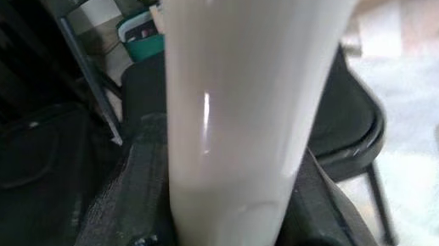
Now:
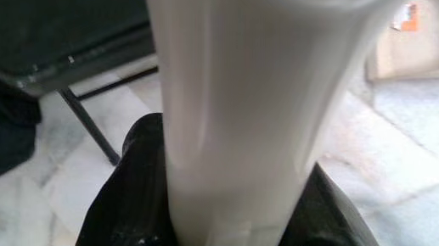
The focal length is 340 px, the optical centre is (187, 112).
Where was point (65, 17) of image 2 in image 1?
hidden
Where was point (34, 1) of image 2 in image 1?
hidden
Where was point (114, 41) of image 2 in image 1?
hidden
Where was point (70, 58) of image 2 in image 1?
hidden
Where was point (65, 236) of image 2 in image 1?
out of view
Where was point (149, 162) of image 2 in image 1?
on the gripper
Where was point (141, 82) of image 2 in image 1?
hidden
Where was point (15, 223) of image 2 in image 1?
out of view
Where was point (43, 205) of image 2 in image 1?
out of view
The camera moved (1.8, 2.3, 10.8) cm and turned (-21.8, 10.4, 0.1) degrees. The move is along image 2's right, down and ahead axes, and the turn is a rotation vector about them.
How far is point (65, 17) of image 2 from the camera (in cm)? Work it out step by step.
In image 1: hidden, so can't triangulate
Depth ≈ 39.1 cm
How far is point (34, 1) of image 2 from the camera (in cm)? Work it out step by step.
In image 1: hidden, so can't triangulate
Depth ≈ 41.0 cm
